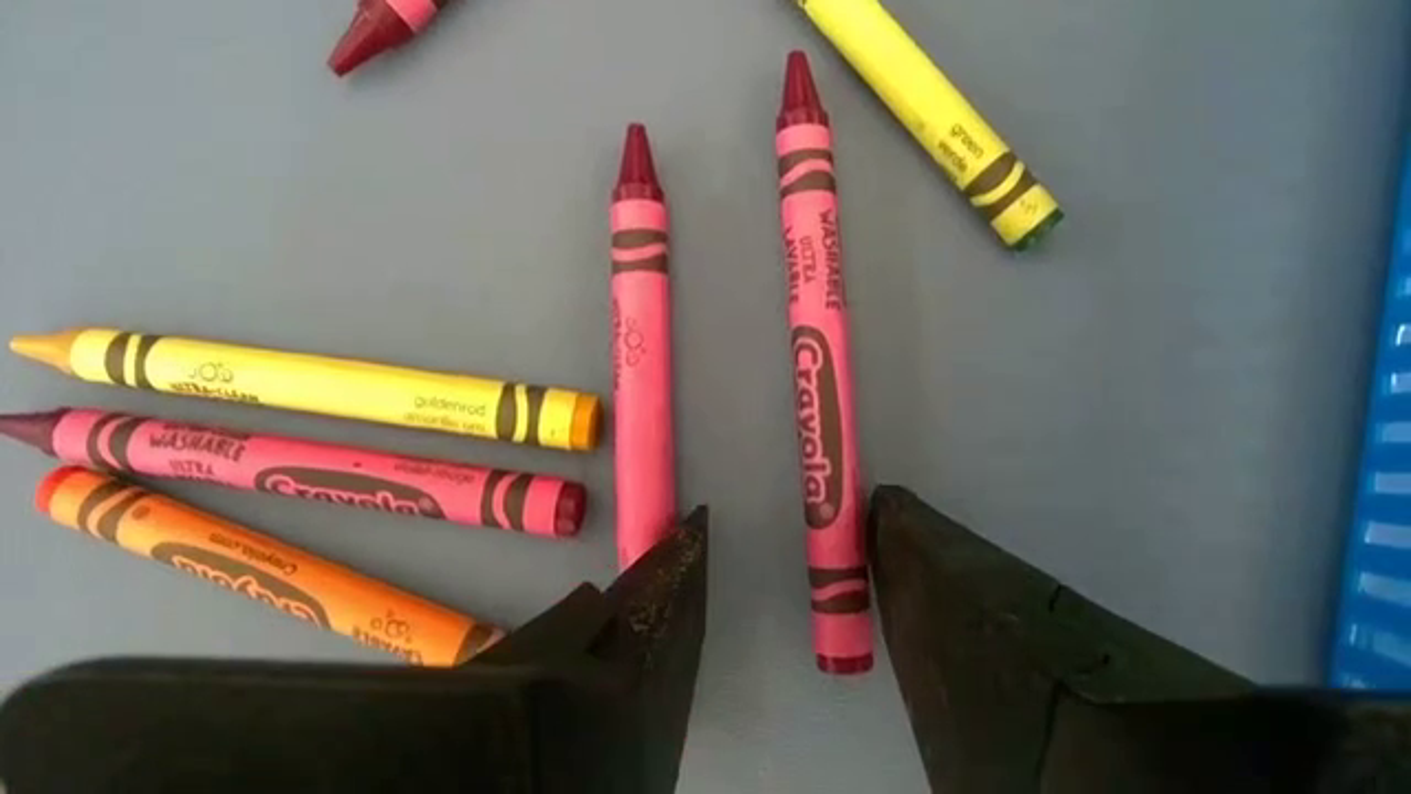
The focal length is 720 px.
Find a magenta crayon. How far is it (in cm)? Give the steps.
Position in the image: (821, 378)
Endpoints: (799, 53), (846, 673)
Span in pixels = sqrt((846 - 799)^2 + (673 - 53)^2) = 622 px
True span: about 9.0 cm
Distance = focal length * true span / span in pixels = 720 * 9.0 / 622 = 10.4 cm
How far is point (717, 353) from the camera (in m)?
0.109
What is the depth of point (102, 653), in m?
0.113
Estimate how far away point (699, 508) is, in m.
0.099
